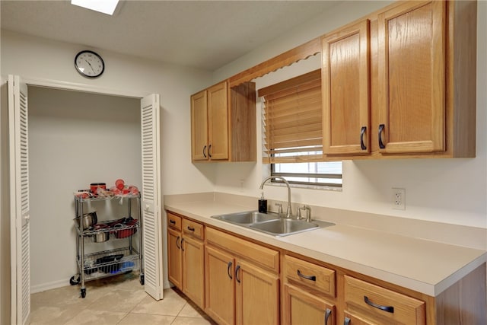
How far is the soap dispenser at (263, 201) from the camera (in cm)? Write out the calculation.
Endpoints: (262, 192), (262, 213)
True size ≈ 18.5 cm
Size in pixels = 213 − 192 = 21 px
Focal length ≈ 290 px
Depth = focal length × true size ÷ size in pixels = 290 × 18.5 ÷ 21 = 255.5 cm
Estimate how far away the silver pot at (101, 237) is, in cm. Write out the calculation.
Endpoints: (92, 238), (109, 236)
True size ≈ 18.2 cm
Size in pixels = √((109 − 92)² + (238 − 236)²) = 17 px
Depth = focal length × true size ÷ size in pixels = 290 × 18.2 ÷ 17 = 310.5 cm
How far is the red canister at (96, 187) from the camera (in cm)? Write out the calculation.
Endpoints: (90, 188), (106, 188)
True size ≈ 17.3 cm
Size in pixels = 106 − 90 = 16 px
Depth = focal length × true size ÷ size in pixels = 290 × 17.3 ÷ 16 = 313.6 cm
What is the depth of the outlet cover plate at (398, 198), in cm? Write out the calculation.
Endpoints: (399, 187), (399, 209)
True size ≈ 12.9 cm
Size in pixels = 209 − 187 = 22 px
Depth = focal length × true size ÷ size in pixels = 290 × 12.9 ÷ 22 = 170.0 cm
